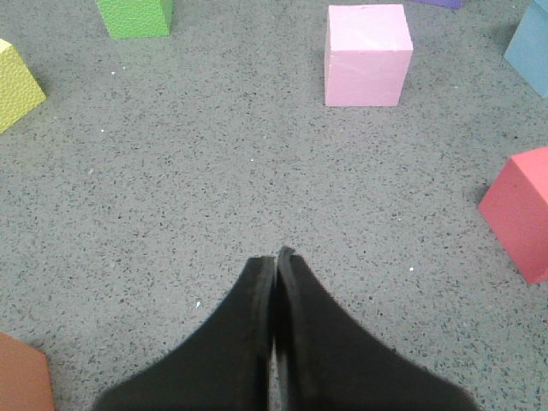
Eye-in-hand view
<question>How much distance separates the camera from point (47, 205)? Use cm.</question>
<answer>Approximately 32.3 centimeters.</answer>
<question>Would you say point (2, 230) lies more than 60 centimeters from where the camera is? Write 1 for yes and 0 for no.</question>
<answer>0</answer>
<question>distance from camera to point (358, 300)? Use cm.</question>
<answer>I'd say 27.1 centimeters.</answer>
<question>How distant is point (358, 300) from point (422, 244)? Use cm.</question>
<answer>Around 6.2 centimeters, point to point.</answer>
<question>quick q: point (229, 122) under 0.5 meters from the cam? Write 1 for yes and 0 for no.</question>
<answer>1</answer>
